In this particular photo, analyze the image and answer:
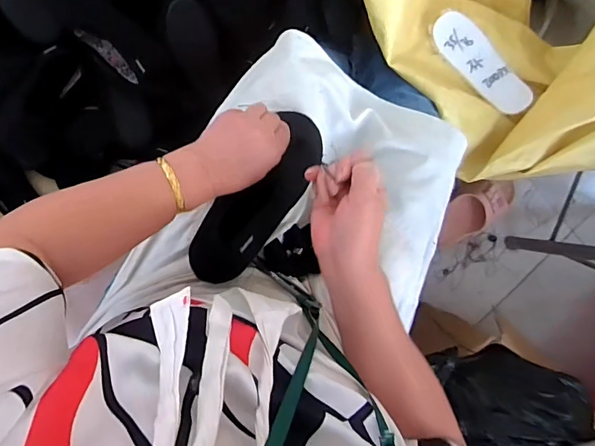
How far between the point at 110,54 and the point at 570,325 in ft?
4.06

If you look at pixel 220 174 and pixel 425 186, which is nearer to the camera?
pixel 220 174

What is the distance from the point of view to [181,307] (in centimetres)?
29.3

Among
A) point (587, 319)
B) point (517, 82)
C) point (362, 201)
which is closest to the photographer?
point (362, 201)

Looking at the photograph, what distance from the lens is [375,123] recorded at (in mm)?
613

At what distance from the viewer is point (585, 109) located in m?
0.65

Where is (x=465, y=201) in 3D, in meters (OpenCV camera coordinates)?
(0.367, -0.049, 1.029)

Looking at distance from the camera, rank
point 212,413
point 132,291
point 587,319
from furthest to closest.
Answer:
point 587,319 > point 132,291 > point 212,413

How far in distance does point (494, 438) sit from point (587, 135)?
0.44 metres

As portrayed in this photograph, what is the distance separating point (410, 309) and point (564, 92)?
382 millimetres

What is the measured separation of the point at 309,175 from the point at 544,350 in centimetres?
108.1

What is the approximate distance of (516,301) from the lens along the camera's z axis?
1265mm

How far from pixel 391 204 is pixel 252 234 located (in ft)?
0.67

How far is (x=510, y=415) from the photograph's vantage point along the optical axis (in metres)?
0.70

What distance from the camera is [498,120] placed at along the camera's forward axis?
0.72 meters

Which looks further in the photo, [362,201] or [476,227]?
[476,227]

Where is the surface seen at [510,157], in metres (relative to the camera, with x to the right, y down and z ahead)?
(0.314, -0.098, 0.694)

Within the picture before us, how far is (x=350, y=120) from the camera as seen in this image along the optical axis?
0.62 m

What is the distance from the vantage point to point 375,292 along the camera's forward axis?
0.44 metres

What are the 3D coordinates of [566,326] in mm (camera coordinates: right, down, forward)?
(675, 259, 1219)

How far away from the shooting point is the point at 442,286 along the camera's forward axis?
1087 mm

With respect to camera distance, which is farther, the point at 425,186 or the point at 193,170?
the point at 425,186

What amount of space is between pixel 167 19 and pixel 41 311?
57.1cm
